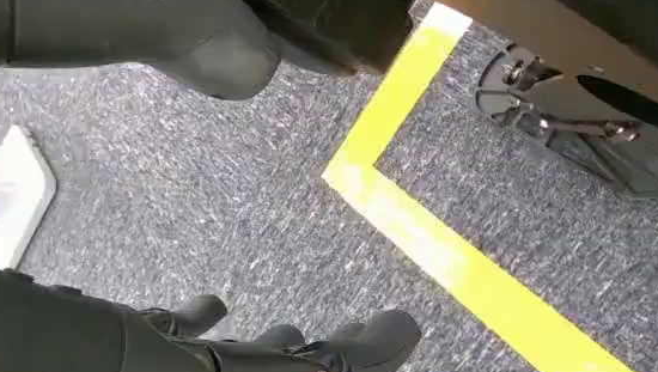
Prompt: Point (x=619, y=231): less than 1 metre from camera?
(A) No
(B) Yes
Response: (B)

Prompt: depth of point (x=543, y=340)
(A) 0.558 metres
(B) 1.142 metres
Response: (A)

Prompt: What's the additional depth of point (x=84, y=202) compared with point (x=379, y=201)?
(A) 0.364 metres
(B) 1.297 metres
(C) 0.687 metres
Response: (A)

Prompt: So how far away from us is point (x=646, y=225) in this picture?
(A) 0.321 metres
(B) 0.527 metres
Response: (B)

Prompt: Estimate the camera's range to point (x=381, y=260).
(A) 1.141 metres
(B) 0.674 metres
(C) 0.398 metres
Response: (B)

